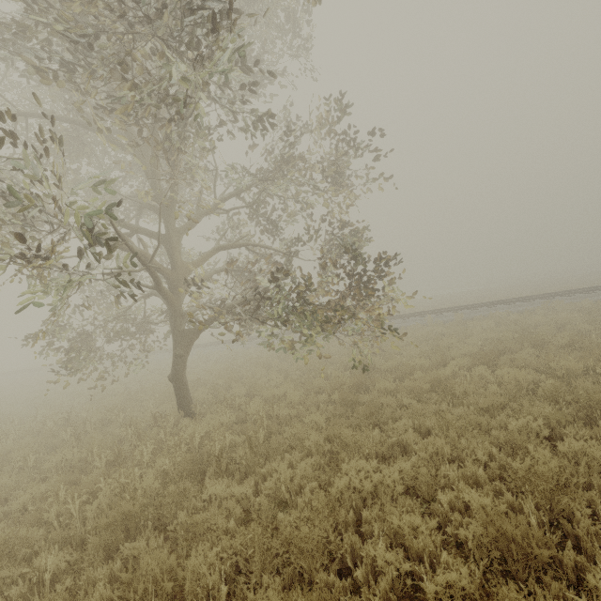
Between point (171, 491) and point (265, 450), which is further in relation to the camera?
point (265, 450)

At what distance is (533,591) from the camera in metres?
2.75

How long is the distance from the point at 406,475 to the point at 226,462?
330cm

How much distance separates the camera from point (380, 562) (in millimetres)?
3189

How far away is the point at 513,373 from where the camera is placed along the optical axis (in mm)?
7887

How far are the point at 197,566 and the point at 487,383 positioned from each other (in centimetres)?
789

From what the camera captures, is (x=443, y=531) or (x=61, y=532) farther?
(x=61, y=532)

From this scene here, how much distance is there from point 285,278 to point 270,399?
3887mm

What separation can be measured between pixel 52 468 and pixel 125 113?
782 centimetres

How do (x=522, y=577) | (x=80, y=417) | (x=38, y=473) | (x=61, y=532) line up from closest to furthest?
(x=522, y=577) < (x=61, y=532) < (x=38, y=473) < (x=80, y=417)

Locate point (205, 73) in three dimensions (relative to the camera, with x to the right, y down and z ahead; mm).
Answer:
(-1038, -2469, 3271)

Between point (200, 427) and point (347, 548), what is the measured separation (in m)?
4.78

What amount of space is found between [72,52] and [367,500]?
8.17 m

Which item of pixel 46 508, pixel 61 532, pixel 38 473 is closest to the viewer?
pixel 61 532

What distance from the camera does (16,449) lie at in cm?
773

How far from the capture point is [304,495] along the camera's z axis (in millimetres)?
4789

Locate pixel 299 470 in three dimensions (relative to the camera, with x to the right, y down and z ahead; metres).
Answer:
(-0.02, 2.99, 5.29)

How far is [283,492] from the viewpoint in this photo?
5008mm

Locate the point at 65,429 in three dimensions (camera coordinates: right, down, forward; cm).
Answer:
(-690, 379, 882)

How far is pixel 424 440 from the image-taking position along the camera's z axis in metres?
5.62

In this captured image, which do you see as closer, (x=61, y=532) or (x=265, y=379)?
(x=61, y=532)

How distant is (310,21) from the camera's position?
9922 millimetres

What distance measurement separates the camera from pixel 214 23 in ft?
11.1
